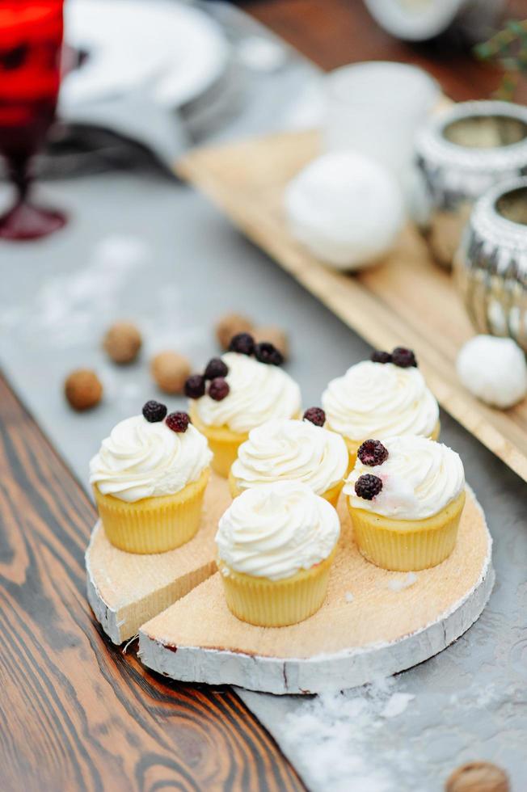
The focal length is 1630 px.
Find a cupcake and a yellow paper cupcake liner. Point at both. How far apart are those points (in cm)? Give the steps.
Cupcake: pixel (277, 553), depth ≈ 86.3 cm
Yellow paper cupcake liner: pixel (276, 595), depth ≈ 87.0 cm
Offset across the image ≈ 2.3 cm
Depth offset = 87.0 - 86.3 = 0.7 cm
Total distance = sqrt(offset across the image^2 + depth offset^2) = sqrt(2.3^2 + 0.7^2) = 2.4 cm
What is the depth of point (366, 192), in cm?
117.1
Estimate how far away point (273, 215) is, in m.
1.297
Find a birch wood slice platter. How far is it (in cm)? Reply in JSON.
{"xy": [338, 629], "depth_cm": 87.8}
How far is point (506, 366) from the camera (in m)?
1.023
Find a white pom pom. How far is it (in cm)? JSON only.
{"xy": [344, 209], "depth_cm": 117.2}
